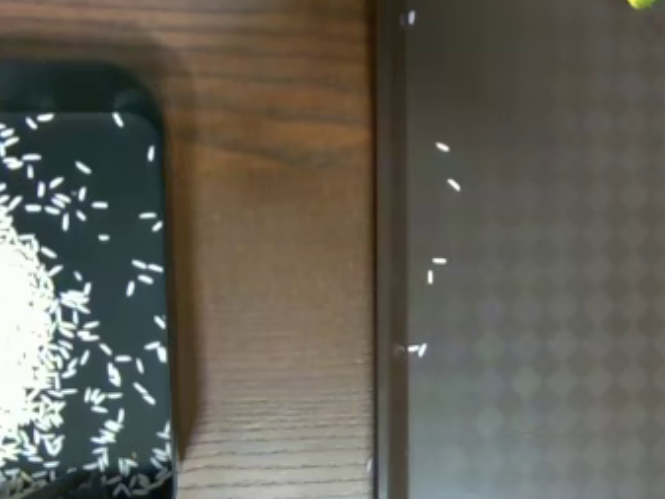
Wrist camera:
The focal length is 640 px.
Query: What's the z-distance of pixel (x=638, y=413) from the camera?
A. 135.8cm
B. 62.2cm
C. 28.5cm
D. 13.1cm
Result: C.
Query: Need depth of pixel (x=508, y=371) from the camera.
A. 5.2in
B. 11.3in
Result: B.
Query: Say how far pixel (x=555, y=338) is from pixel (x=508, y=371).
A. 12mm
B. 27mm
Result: B.
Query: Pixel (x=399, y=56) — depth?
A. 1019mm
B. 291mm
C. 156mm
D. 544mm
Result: B.
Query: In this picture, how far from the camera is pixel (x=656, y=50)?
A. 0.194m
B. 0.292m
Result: B.
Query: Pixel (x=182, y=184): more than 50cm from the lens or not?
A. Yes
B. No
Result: B.
